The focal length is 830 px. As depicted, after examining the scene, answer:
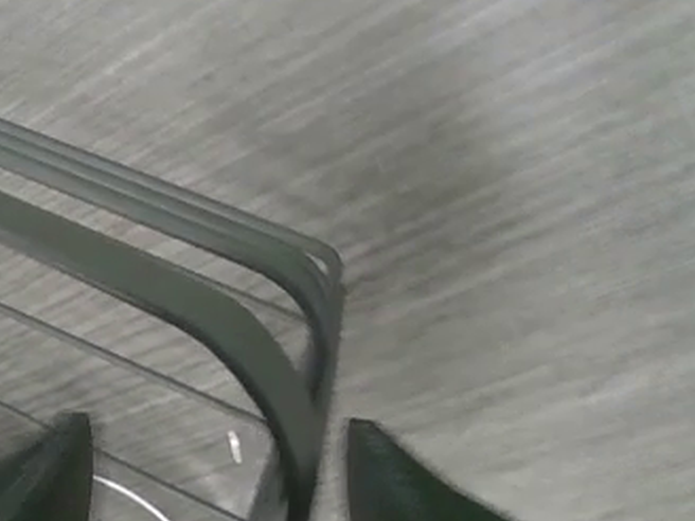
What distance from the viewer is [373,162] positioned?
0.654 feet

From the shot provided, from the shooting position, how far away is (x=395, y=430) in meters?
0.21

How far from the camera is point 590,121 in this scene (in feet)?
0.61

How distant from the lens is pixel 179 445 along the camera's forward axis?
0.734 ft

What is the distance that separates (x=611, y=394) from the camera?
19.3cm

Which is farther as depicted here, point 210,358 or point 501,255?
point 210,358

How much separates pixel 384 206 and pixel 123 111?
0.238ft

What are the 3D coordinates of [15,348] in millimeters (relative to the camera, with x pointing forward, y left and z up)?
(233, 98, -26)

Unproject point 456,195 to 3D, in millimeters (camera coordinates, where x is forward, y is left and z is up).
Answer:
(196, -24, 14)

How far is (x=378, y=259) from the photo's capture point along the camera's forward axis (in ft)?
0.66

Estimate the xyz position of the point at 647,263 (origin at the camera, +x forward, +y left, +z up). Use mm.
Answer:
(188, -63, -1)

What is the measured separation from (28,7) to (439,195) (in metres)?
0.12

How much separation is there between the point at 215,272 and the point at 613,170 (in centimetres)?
9.6

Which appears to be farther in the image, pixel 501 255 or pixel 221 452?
pixel 221 452

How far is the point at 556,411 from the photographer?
19.7cm

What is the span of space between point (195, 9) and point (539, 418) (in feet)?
0.42

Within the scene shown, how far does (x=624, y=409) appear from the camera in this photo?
0.634 feet

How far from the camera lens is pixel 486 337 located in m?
0.20

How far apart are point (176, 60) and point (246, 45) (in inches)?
0.74

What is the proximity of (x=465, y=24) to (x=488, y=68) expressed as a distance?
0.036 ft

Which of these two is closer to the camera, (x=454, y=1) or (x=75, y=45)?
(x=454, y=1)
